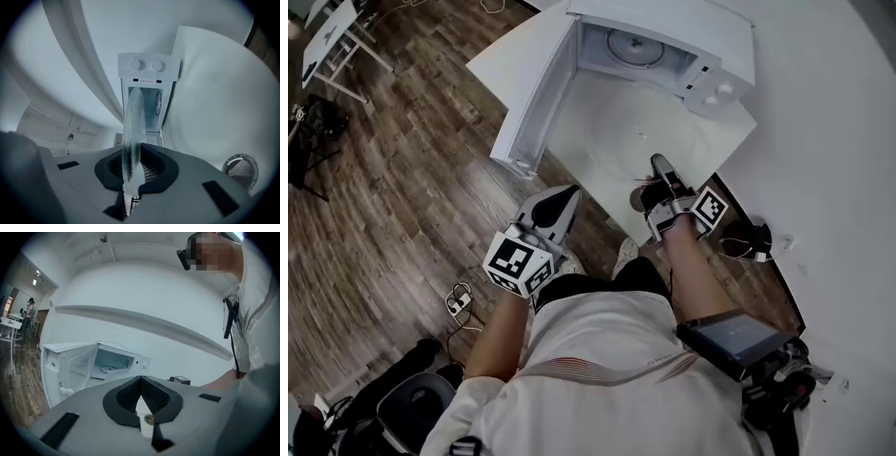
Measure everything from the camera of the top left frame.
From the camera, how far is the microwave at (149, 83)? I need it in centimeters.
~28.3 centimeters

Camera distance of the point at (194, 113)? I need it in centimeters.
~16.1 centimeters

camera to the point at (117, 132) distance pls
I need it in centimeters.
~315.7 centimeters

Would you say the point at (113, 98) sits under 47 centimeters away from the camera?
nope

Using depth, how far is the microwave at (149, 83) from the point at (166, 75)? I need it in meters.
~0.081 meters

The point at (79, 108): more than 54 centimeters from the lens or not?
yep

